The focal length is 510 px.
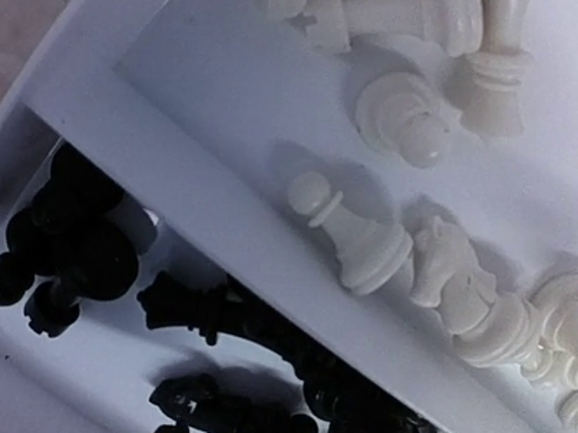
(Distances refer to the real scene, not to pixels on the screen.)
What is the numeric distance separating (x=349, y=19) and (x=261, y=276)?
0.042 metres

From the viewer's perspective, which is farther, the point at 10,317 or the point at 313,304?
the point at 10,317

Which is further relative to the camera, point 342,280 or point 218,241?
point 342,280

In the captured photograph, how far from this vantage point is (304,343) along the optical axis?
0.323 feet

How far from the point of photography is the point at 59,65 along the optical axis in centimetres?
5.9

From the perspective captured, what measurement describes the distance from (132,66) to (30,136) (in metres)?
0.022

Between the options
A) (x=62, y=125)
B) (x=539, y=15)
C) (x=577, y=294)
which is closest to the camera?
(x=62, y=125)

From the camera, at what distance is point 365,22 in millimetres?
77

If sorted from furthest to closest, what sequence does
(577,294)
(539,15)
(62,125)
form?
(577,294), (539,15), (62,125)

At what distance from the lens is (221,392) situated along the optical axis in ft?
0.385

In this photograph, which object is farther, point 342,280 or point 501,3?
point 342,280

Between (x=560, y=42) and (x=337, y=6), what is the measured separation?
4.7 centimetres

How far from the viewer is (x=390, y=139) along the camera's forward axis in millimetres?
86

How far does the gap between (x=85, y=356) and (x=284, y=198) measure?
0.064m

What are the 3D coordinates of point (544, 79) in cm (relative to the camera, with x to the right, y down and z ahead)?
(5.1, -2.6, 8.9)

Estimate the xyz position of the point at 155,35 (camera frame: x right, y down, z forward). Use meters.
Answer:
(-0.024, -0.032, 0.084)

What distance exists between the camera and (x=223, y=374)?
0.115 meters

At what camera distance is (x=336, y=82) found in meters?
0.089

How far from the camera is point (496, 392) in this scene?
121mm

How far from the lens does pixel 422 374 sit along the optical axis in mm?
93

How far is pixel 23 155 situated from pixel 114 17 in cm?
3.4

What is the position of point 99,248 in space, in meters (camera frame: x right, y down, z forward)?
(-0.036, 0.006, 0.091)

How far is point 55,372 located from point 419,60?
0.111m
